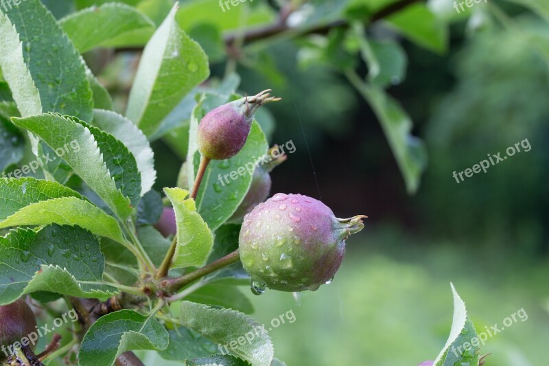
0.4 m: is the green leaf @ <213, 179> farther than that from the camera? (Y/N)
N
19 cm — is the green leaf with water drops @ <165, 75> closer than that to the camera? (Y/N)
N
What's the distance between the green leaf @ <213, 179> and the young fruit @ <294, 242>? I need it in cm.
approximately 5.5 cm
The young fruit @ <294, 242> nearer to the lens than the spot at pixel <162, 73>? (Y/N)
Y
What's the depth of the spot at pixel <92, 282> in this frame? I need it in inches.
approximately 9.2 in
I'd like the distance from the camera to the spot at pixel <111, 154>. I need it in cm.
approximately 23.8 cm
